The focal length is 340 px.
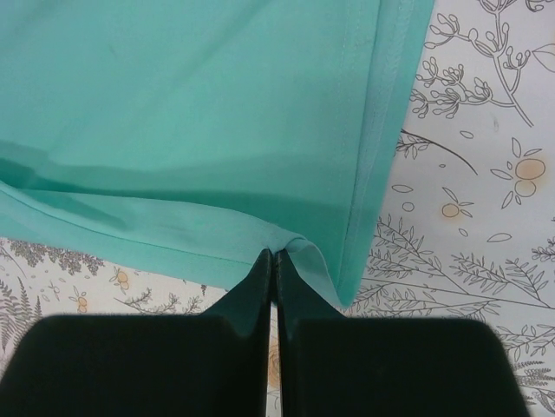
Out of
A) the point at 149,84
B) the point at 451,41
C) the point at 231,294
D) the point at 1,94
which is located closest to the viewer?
the point at 231,294

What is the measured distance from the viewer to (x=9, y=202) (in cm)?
29.4

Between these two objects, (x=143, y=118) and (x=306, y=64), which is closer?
(x=306, y=64)

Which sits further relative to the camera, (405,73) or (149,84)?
(149,84)

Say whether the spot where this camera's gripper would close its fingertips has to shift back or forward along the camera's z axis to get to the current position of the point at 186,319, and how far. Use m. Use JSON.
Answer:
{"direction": "back", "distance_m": 0.116}

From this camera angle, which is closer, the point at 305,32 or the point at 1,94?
the point at 305,32

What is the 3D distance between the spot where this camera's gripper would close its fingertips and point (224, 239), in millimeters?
93

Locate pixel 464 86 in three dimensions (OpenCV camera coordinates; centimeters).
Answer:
(9.5, -6.4, 17.3)

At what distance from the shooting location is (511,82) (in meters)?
0.166

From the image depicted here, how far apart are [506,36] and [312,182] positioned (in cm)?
12.1

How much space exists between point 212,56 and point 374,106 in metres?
0.104

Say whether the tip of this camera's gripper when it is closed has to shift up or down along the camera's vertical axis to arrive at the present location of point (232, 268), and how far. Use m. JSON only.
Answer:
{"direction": "down", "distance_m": 0.021}

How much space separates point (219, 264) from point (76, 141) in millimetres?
149

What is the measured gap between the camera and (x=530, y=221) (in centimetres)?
17.8

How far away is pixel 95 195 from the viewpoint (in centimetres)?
26.9

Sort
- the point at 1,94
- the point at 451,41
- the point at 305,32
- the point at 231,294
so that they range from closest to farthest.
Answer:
the point at 231,294
the point at 451,41
the point at 305,32
the point at 1,94

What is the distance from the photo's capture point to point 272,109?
209 millimetres

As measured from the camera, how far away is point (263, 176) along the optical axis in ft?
0.725

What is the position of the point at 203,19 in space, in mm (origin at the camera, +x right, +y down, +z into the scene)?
(-46, -118, 208)

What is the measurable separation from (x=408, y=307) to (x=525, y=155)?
0.351 ft

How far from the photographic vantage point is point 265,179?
0.725ft

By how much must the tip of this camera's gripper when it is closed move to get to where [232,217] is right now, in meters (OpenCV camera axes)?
(-0.029, -0.016, 0.082)

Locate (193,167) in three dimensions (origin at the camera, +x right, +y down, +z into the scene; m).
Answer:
(-0.058, -0.031, 0.236)

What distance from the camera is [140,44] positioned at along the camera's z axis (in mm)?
226

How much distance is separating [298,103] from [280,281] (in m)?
0.131

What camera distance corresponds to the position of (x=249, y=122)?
0.215 meters
